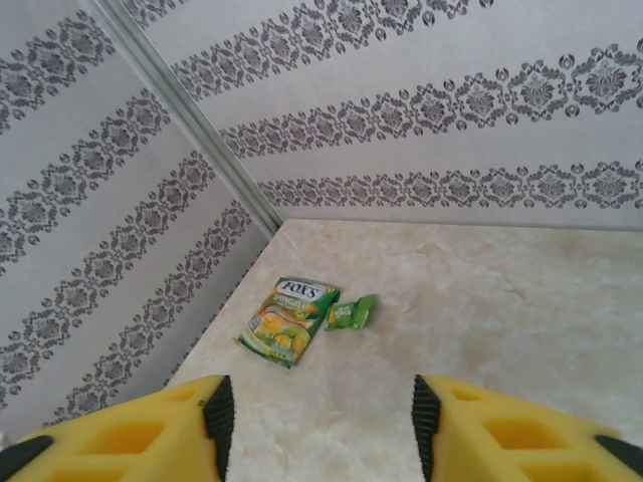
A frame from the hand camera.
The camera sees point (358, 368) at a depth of 534 mm.
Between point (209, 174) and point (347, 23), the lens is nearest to point (347, 23).
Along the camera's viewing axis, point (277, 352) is 592 mm out.
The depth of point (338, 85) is 541 mm.
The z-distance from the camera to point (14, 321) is 573 mm.
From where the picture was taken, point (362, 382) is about 516 mm away.
